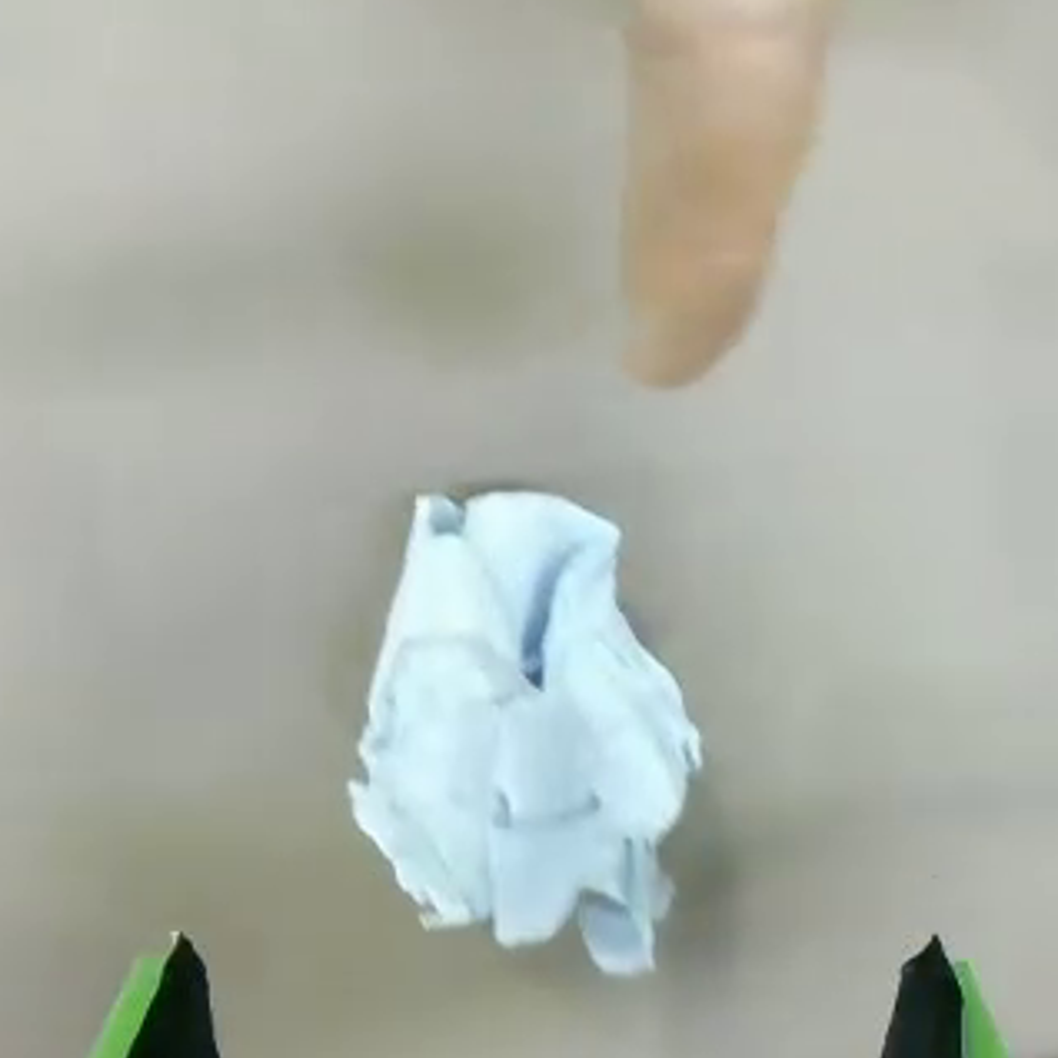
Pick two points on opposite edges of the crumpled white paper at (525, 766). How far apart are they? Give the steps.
Physical span ≈ 6.2 cm
Edges: (489, 921), (585, 510)
Apparent span = sqrt((585 - 489)^2 + (921 - 510)^2) = 422 px
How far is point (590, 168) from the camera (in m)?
0.186
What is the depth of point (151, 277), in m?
0.187
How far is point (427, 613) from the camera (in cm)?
16.9
